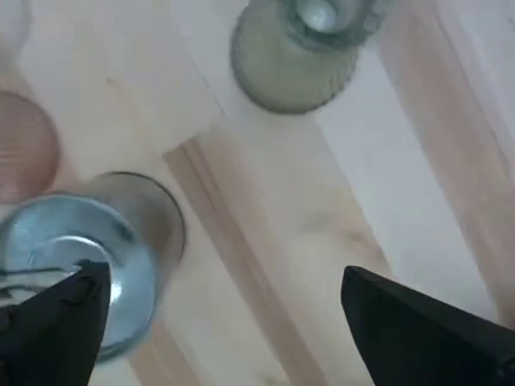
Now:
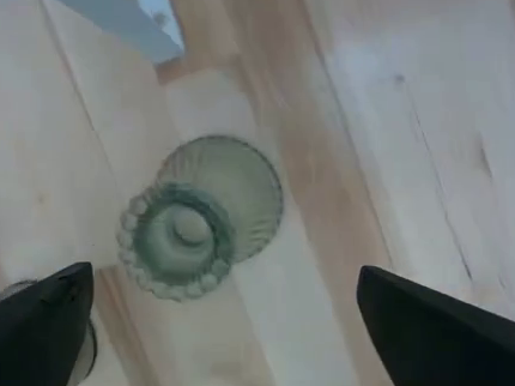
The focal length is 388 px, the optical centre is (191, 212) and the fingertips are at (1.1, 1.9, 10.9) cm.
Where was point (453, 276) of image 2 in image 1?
out of view
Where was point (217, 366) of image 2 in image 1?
[311, 220]
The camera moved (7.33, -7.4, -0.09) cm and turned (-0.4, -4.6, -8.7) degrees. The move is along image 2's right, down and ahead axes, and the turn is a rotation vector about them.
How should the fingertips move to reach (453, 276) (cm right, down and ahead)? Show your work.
Same point in image 1: out of view, so can't triangulate
Estimated depth ≈ 19.2 cm
Right of the camera = (x - centre x) · depth / focal length = (453 - 191) · 19.2 / 388 = 13.0 cm
Down from the camera = (y - centre y) · depth / focal length = (276 - 212) · 19.2 / 388 = 3.2 cm
From the fingertips = (right, down, depth) - fingertips = (13.0, 3.2, 19.2) - (1.1, 1.9, 10.9) = (11.9, 1.3, 8.3) cm
Between the fingers? no
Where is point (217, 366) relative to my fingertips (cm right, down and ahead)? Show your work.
Same point in image 1: (311, 220)
Lens distortion: small
Without the rotation = (311, 220) rotated by (0.4, 4.6, 8.7) degrees = (343, 238)
Shift in y = 238 - 366 = -128 px
Pixels from centre = 238 - 212 = 26 px
Depth = (focal length · move down - pixels from centre · move ahead) / shift = (388 · (-7.4) - 26 · (-0.09)) / (-128) = (-2871.2 - (-2.34)) / (-128) = -2868.86 / (-128) = 22.4 cm
Right of the camera = (x - centre x) · depth / focal length = (217 - 191) · 22.4 / 388 = 1.5 cm
Down from the camera = (y - centre y) · depth / focal length = (366 - 212) · 22.4 / 388 = 8.9 cm
From the fingertips = (right, down, depth) - fingertips = (1.5, 8.9, 22.4) - (1.1, 1.9, 10.9) = (0.4, 7.0, 11.5) cm
Between the fingers? no
